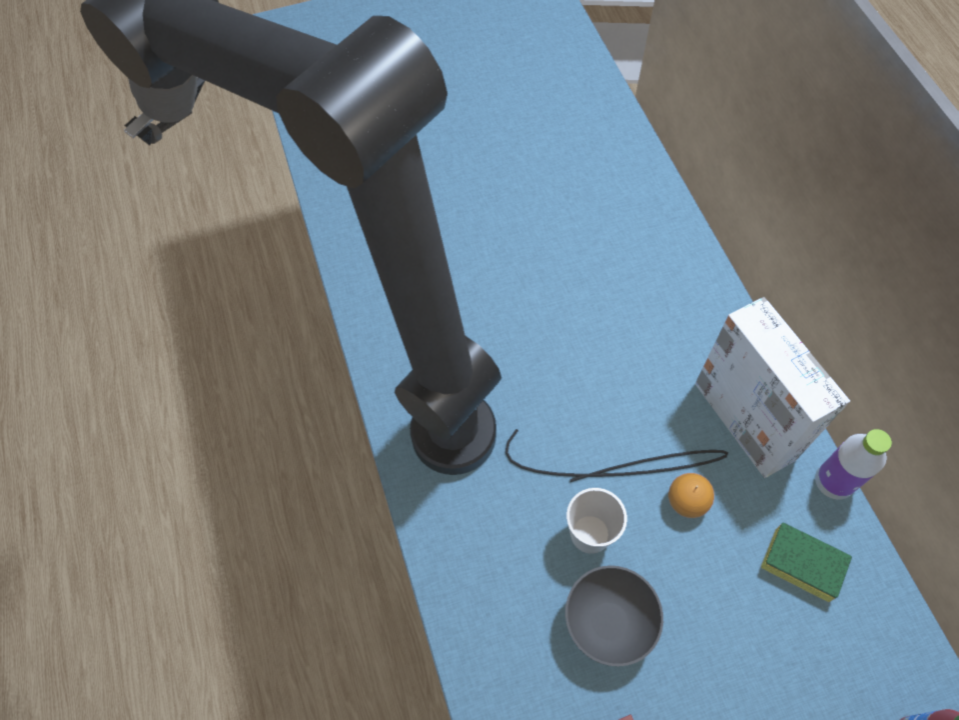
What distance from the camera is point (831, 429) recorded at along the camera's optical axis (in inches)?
68.92

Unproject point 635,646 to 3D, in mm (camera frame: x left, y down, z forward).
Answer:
(-199, 364, 1052)

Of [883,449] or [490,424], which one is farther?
[490,424]

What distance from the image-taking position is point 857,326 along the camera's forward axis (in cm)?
155.1

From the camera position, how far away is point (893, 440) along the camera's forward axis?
1.55 metres

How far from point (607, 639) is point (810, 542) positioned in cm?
29.9

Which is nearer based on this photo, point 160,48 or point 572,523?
point 160,48

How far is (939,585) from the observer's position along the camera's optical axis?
1543 millimetres

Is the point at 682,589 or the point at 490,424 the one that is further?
the point at 490,424

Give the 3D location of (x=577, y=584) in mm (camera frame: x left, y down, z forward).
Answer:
(-126, 287, 1059)

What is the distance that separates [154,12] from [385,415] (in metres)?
0.62

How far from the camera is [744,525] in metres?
1.14

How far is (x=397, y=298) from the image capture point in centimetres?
84.9

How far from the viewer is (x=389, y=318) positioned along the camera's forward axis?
1300 mm

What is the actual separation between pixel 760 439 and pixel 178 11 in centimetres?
86.9

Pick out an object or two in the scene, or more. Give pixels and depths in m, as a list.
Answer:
- cup (595, 519): 1.142 m
- bottle (853, 464): 1.062 m

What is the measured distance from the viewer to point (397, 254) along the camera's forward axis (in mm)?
783

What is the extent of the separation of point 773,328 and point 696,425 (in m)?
0.22
